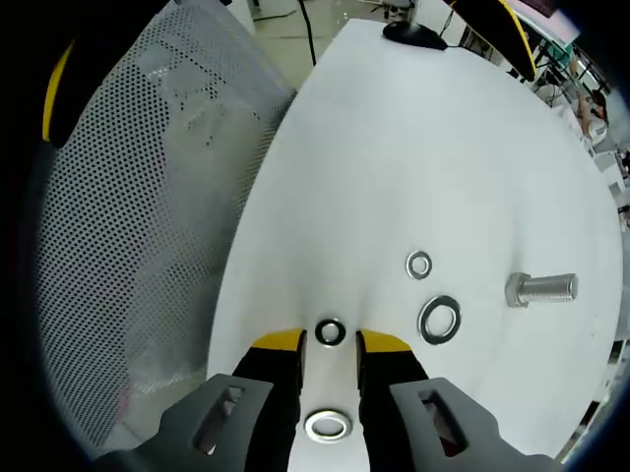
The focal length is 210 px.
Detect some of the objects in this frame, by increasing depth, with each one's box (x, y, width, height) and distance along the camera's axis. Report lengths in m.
1. metal washer: [417, 295, 44, 50], 0.123 m
2. metal washer: [315, 319, 31, 28], 0.126 m
3. metal washer: [406, 250, 26, 30], 0.131 m

